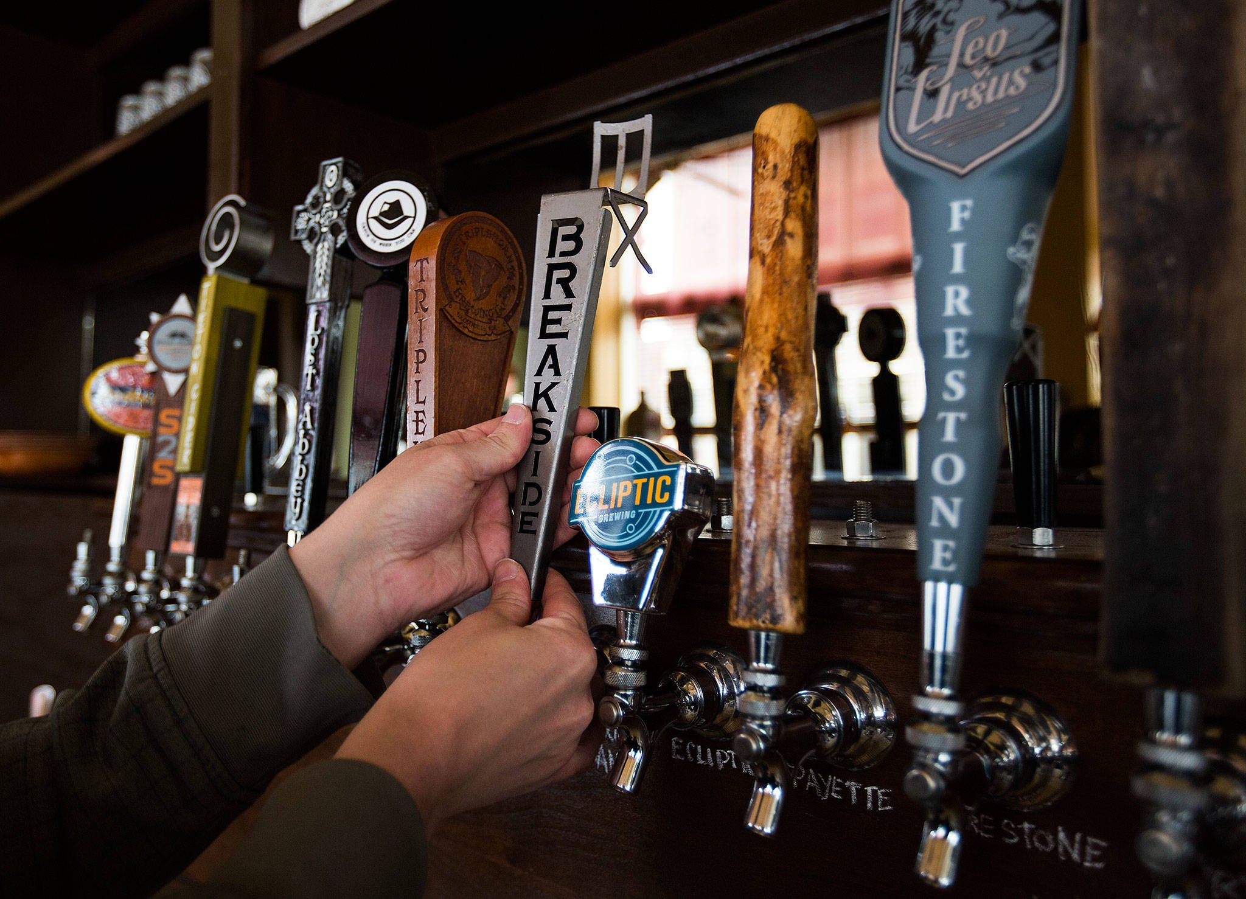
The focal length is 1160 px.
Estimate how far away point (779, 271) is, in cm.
51.0
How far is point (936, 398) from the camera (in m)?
0.465
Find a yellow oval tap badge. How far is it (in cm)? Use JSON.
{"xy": [121, 396], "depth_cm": 108.1}
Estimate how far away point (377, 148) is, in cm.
124.9
